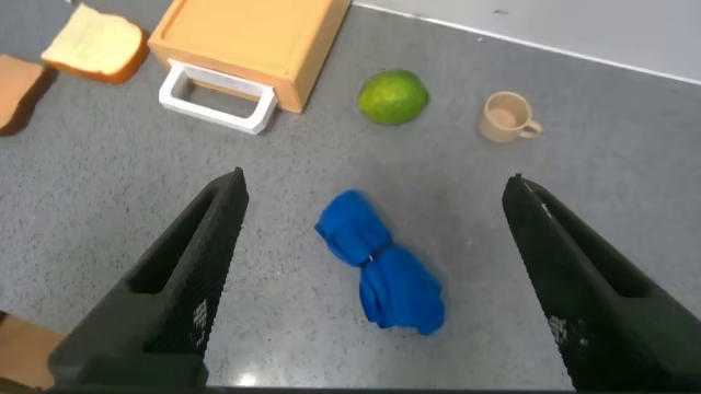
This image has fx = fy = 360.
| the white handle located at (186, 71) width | 6 cm |
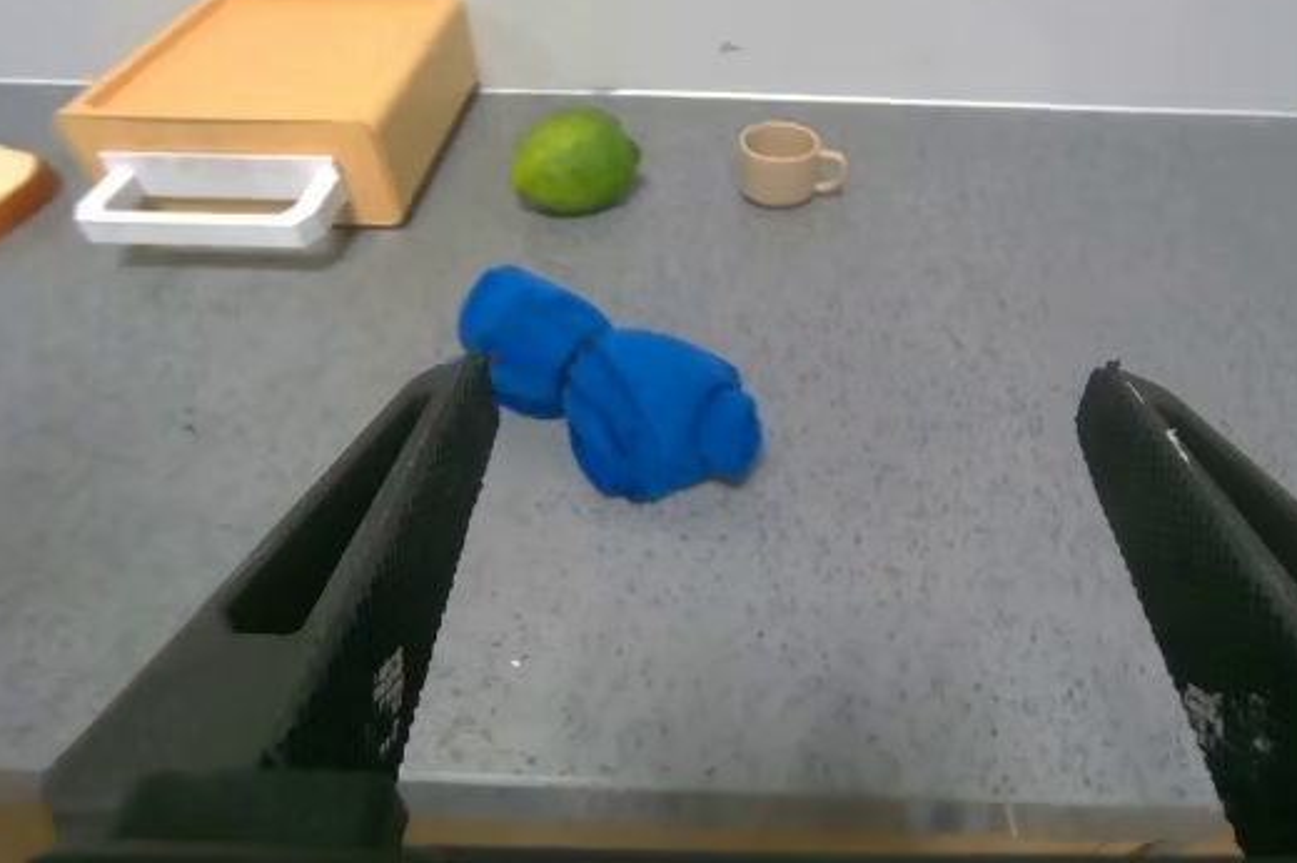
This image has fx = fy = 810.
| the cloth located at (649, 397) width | 7 cm |
